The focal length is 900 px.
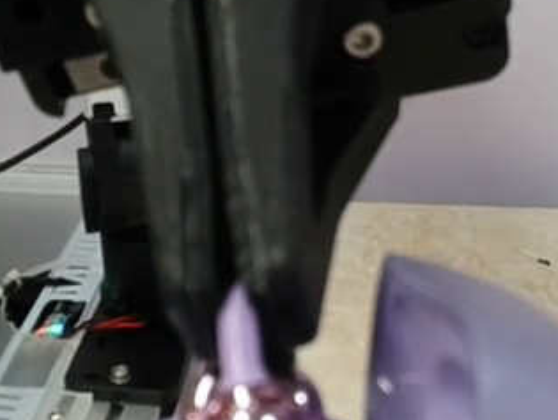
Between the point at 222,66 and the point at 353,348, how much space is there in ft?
1.573

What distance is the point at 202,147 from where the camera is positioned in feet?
0.337

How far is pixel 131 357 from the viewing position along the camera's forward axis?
0.540 m

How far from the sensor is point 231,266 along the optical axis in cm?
10.0

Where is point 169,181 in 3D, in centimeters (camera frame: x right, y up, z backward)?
(-1.2, 0.3, -10.2)

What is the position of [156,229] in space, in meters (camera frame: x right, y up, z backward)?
(-0.014, -0.002, -0.102)

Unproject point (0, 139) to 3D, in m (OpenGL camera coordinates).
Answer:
(-0.257, 0.065, -0.811)

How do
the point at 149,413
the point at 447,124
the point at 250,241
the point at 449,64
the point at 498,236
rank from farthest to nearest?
the point at 447,124 > the point at 498,236 > the point at 149,413 > the point at 449,64 > the point at 250,241

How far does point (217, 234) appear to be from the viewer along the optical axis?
100 mm

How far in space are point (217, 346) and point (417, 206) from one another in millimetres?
657

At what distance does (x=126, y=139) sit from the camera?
20.37 inches

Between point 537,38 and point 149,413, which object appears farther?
point 537,38

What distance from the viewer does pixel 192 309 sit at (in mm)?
98

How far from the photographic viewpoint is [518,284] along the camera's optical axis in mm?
635

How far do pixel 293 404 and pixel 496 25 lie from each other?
9.7 centimetres

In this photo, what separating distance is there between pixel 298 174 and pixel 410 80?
7.3 cm

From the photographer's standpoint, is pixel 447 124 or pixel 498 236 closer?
pixel 498 236

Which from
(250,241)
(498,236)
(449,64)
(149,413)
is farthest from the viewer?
(498,236)

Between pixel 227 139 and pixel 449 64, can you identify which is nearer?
pixel 227 139

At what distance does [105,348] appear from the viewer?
0.548m

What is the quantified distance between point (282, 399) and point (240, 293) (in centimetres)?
1.3

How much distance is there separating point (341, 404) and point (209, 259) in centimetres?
43.8

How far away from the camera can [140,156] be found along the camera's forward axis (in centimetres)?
10.6
